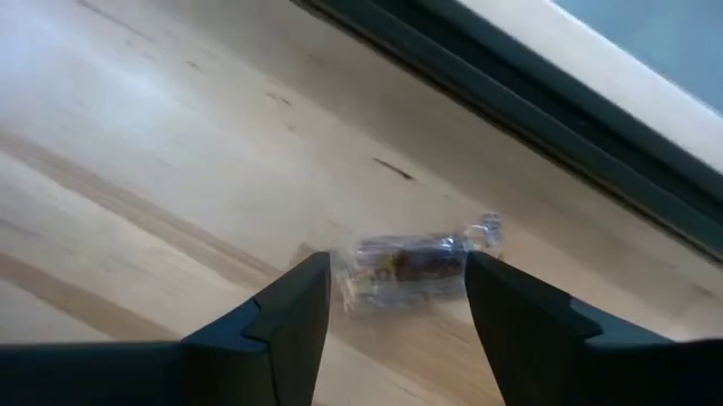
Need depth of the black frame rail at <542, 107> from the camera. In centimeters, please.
That's 12 centimeters.

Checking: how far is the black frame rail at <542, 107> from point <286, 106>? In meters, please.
Best guess: 0.08 meters.

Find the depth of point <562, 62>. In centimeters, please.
That's 11 centimeters.

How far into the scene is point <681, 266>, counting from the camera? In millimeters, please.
Somewhere near 135 millimeters.

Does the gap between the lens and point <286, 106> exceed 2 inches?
yes

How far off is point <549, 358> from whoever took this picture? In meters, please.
Estimated at 0.07 meters.

